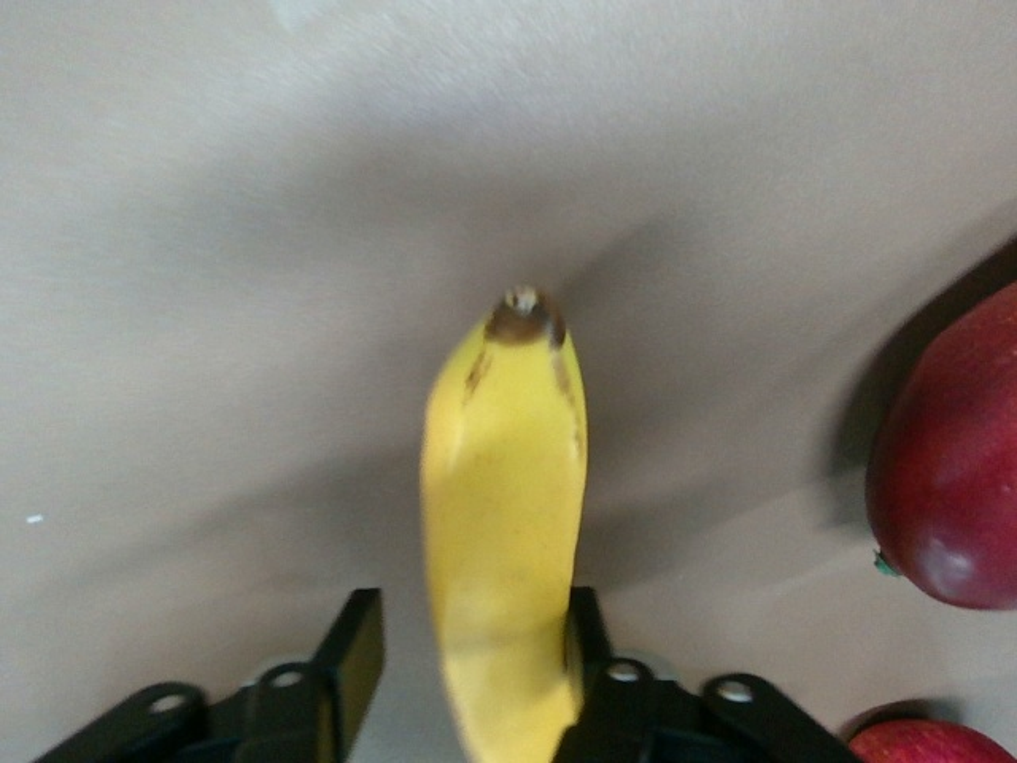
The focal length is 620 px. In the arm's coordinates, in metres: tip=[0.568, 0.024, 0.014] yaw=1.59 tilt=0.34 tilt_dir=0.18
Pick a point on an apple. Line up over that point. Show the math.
Apple: pixel (941, 477)
Going straight down, the gripper lands at: (474, 621)
Offset right in the picture ≈ 0.106 m
Offset up in the picture ≈ 0.049 m
Picture right, in the arm's axes = (cos(yaw), sin(yaw)) = (cos(1.59), sin(1.59)) = (-0.019, 1.000)
Picture up, in the arm's axes = (-sin(yaw), cos(yaw)) = (-1.000, -0.019)
Move = offset right · picture right + offset up · picture up = 0.106 · (-0.019, 1.000) + 0.049 · (-1.000, -0.019) = (-0.051, 0.105) m
Goal = tip + move = (0.568, 0.024) + (-0.051, 0.105) = (0.517, 0.129) m
Distance to move = √((-0.051)² + 0.105²) = 0.117 m
Already lined up (within 0.02 m)? 0.117 ≥ 0.02, so no
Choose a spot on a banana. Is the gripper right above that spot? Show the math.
Banana: pixel (502, 460)
Going straight down, the gripper lands at: (474, 621)
Offset right in the picture ≈ 0.008 m
Offset up in the picture ≈ 0.061 m
Picture right, in the arm's axes = (cos(yaw), sin(yaw)) = (cos(1.59), sin(1.59)) = (-0.019, 1.000)
Picture up, in the arm's axes = (-sin(yaw), cos(yaw)) = (-1.000, -0.019)
Move = offset right · picture right + offset up · picture up = 0.008 · (-0.019, 1.000) + 0.061 · (-1.000, -0.019) = (-0.061, 0.007) m
Goal = tip + move = (0.568, 0.024) + (-0.061, 0.007) = (0.507, 0.031) m
Distance to move = √((-0.061)² + 0.007²) = 0.061 m
Lined up (within 0.02 m)? 0.061 ≥ 0.02, so no
